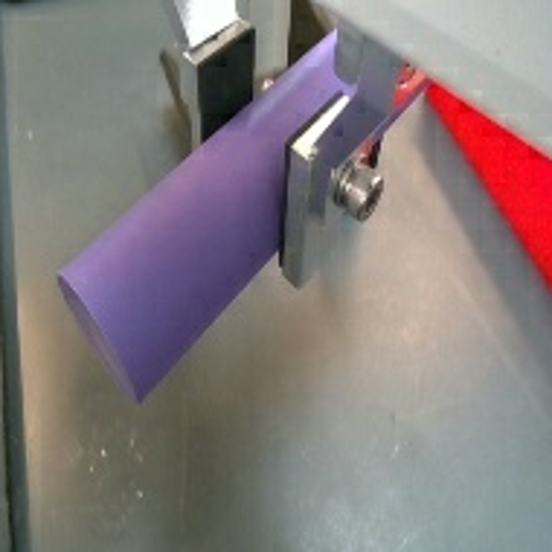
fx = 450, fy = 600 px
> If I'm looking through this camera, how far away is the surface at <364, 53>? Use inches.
4.5 inches
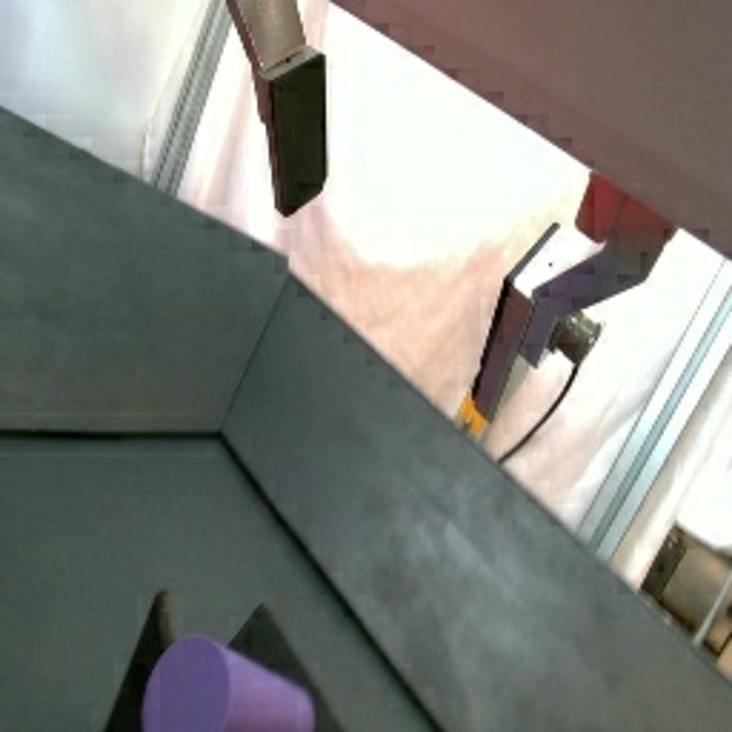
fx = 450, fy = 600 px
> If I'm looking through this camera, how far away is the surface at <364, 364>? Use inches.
22.4 inches
